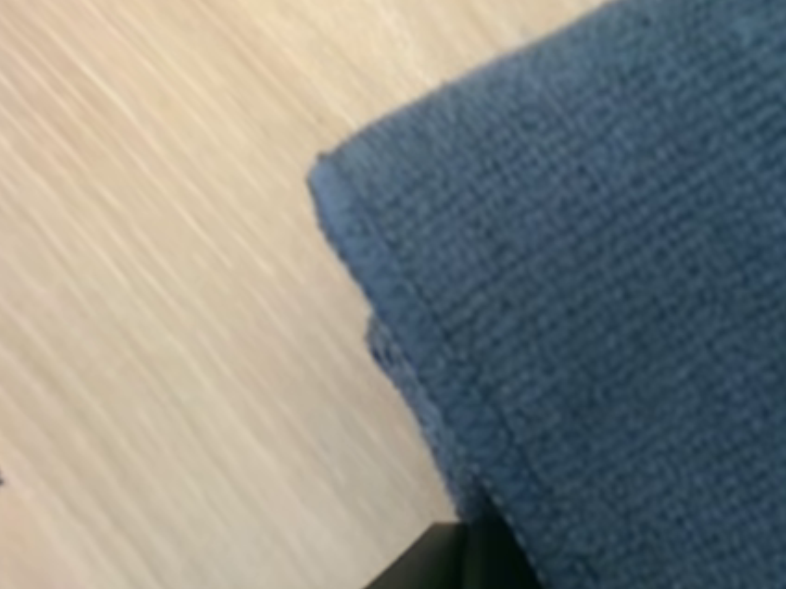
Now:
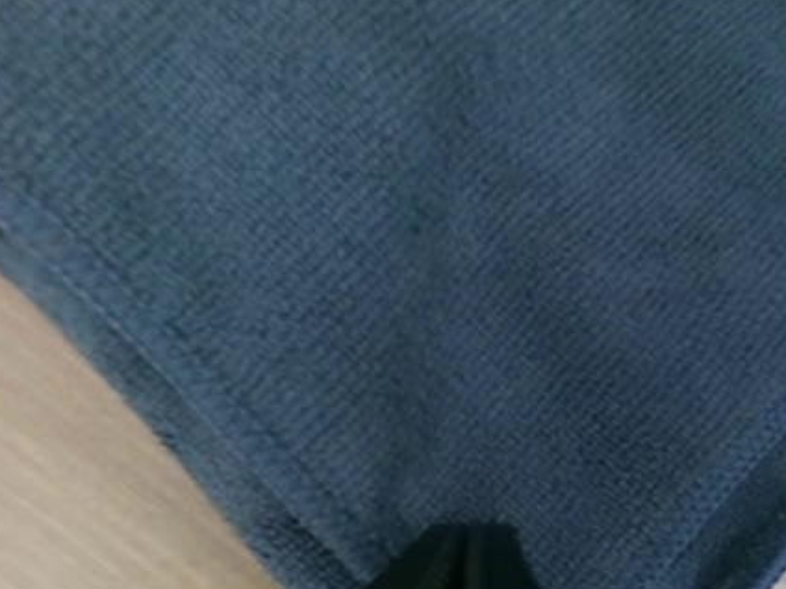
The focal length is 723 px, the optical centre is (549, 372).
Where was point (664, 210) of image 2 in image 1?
out of view
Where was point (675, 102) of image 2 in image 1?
out of view
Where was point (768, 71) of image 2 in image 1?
out of view
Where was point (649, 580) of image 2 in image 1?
out of view
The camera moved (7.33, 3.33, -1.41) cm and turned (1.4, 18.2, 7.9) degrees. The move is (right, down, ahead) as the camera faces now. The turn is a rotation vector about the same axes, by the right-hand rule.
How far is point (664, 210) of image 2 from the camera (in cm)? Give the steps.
Same point in image 1: out of view, so can't triangulate
Estimated depth ~ 13.9 cm
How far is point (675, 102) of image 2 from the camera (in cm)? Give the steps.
Same point in image 1: out of view, so can't triangulate
Estimated depth ~ 14.4 cm
